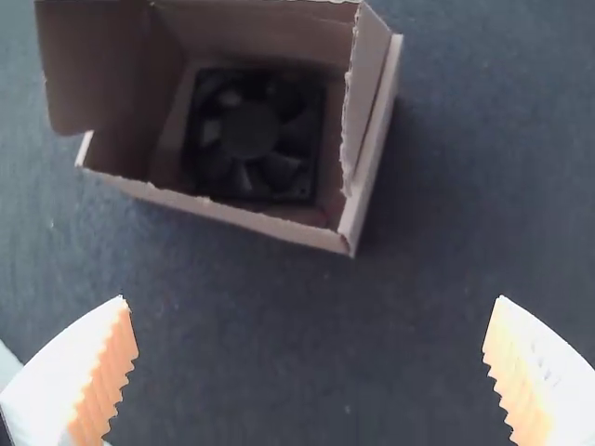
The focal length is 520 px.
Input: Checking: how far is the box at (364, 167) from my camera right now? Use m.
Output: 0.272 m from the camera.
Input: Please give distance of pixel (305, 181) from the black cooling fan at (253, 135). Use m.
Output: My estimate is 0.047 m.
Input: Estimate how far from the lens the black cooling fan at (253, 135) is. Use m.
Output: 0.338 m from the camera.
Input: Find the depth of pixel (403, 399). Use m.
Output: Roughly 0.325 m from the viewpoint.
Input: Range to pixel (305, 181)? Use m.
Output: Maybe 0.343 m.
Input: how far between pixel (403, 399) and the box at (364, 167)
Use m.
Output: 0.160 m or so.
